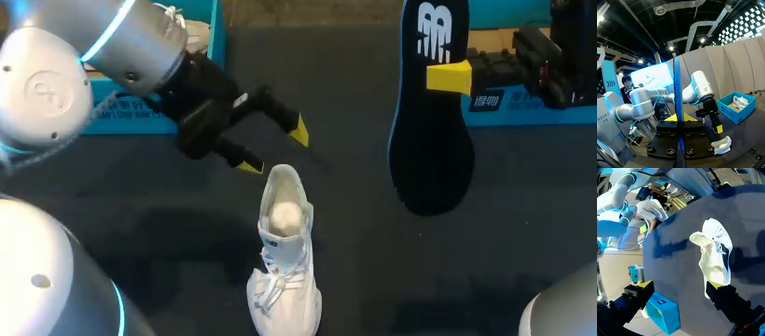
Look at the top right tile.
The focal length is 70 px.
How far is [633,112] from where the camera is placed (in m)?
0.336

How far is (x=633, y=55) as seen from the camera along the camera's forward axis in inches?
168.21

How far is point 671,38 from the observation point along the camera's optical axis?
14.661ft

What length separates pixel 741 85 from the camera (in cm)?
182.4

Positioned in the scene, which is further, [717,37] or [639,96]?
[717,37]

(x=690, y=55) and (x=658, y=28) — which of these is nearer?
(x=690, y=55)

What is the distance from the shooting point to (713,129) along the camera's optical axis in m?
0.533

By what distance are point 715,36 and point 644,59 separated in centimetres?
591.7

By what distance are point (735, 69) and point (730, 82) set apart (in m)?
0.466

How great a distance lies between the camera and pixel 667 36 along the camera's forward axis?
4.130 meters

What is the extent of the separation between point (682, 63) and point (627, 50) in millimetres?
4173

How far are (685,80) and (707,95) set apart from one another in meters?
1.678

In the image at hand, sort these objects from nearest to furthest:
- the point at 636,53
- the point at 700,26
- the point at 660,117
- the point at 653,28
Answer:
the point at 660,117 → the point at 653,28 → the point at 700,26 → the point at 636,53

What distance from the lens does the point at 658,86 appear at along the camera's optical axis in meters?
1.850

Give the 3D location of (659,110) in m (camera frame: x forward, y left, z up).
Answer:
(2.235, 0.696, -0.875)

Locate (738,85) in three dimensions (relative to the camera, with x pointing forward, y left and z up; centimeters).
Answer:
(190.4, -191.2, -2.5)

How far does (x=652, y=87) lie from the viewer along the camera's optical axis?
1776mm

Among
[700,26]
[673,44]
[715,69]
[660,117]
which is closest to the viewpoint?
[715,69]

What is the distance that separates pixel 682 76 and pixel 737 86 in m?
1.880

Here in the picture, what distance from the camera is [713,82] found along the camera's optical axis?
1.871 meters

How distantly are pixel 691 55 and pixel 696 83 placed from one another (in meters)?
1.677

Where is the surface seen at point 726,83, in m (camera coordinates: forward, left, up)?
(1.907, -1.353, 0.024)

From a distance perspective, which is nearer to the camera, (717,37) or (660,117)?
(660,117)
